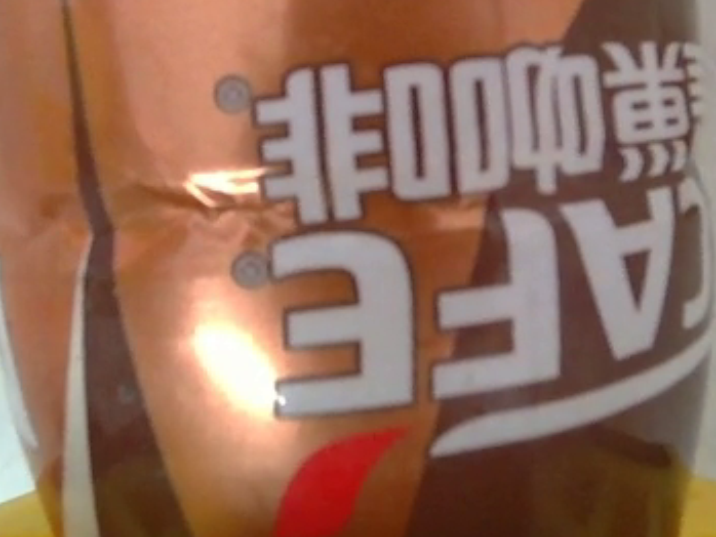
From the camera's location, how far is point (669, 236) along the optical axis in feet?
0.193

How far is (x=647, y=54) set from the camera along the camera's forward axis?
0.188 feet

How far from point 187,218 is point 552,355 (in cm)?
2.6

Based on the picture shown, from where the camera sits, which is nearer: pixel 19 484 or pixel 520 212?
pixel 520 212

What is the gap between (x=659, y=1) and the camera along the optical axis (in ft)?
0.190

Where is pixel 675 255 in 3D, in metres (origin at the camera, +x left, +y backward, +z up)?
(-0.024, -0.060, 0.001)

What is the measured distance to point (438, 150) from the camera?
0.169ft

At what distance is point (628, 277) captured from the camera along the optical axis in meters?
0.056

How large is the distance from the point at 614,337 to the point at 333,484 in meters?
0.022

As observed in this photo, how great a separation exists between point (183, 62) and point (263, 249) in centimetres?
1.3

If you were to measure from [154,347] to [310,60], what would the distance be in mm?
21

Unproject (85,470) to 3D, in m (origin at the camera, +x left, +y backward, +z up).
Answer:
(0.019, -0.057, -0.014)

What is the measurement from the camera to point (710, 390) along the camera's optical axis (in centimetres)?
11.5

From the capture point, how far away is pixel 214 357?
0.052 metres

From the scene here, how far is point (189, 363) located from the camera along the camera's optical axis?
0.172 feet

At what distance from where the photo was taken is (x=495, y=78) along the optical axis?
0.052 meters

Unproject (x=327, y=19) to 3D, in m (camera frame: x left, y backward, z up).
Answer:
(0.002, -0.050, 0.016)

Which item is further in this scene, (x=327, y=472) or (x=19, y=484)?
(x=19, y=484)

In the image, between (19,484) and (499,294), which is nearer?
(499,294)
